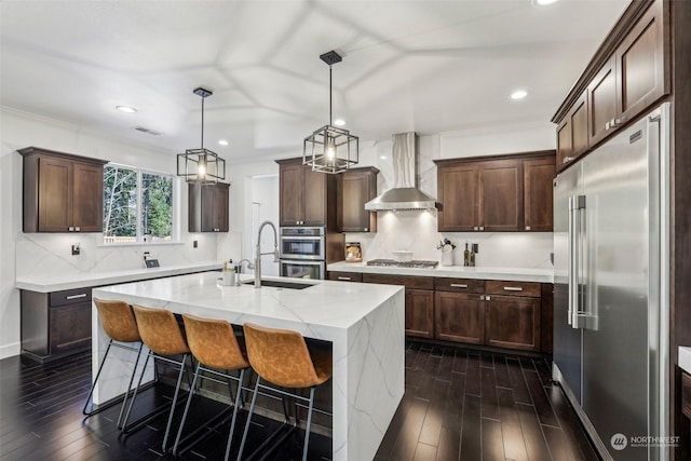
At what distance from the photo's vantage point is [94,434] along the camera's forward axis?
216 centimetres

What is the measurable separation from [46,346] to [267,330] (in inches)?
134

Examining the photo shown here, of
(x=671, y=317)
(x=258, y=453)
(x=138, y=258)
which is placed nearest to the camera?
(x=671, y=317)

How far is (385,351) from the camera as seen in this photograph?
220 cm

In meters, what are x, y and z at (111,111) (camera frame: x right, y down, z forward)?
(-2.72, -1.38, 3.58)

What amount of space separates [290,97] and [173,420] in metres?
3.06

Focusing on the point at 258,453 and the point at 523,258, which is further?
the point at 523,258

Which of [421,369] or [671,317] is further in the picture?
[421,369]

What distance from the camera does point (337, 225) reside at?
16.2 ft

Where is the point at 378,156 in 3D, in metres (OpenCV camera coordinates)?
(0.52, -1.17, 4.86)

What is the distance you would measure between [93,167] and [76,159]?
0.72 feet

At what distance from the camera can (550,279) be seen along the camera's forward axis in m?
3.42

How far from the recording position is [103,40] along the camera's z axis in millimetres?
2236

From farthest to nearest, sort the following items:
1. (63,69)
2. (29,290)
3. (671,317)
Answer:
(29,290) > (63,69) > (671,317)

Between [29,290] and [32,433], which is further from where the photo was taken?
[29,290]

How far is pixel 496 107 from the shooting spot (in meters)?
3.50

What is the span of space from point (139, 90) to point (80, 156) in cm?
166

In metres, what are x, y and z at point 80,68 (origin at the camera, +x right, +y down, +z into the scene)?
(-2.26, -1.38, 2.62)

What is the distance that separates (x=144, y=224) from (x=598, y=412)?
5973mm

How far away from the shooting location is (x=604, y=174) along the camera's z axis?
1.83 meters

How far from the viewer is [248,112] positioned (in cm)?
366

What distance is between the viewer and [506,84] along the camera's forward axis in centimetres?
296

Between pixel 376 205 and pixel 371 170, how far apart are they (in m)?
0.76
